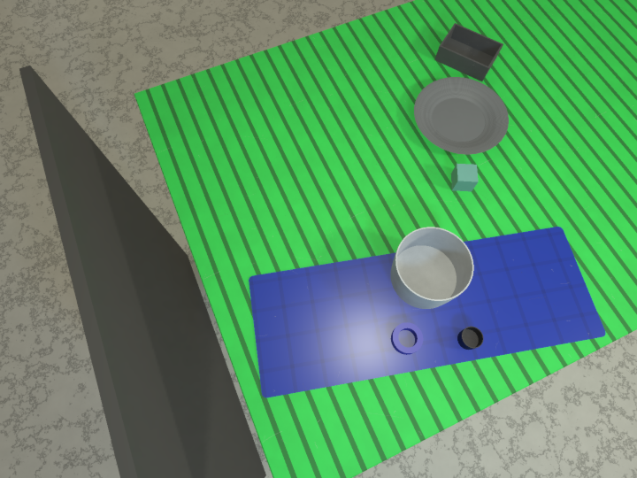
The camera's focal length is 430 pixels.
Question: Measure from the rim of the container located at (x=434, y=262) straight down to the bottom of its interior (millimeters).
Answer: roughly 72 millimeters

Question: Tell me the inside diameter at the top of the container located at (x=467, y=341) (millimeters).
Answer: roughly 33 millimeters

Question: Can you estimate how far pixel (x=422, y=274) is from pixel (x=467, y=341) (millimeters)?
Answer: roughly 135 millimeters

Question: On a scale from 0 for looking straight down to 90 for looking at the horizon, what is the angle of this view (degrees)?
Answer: roughly 22°

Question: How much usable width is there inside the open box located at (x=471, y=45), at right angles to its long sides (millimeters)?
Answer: roughly 73 millimeters

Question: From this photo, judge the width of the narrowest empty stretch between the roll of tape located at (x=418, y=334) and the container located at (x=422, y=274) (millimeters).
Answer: roughly 32 millimeters

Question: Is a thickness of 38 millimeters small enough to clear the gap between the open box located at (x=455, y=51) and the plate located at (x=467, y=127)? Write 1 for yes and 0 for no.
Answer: 0

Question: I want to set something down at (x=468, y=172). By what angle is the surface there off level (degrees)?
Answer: roughly 0°

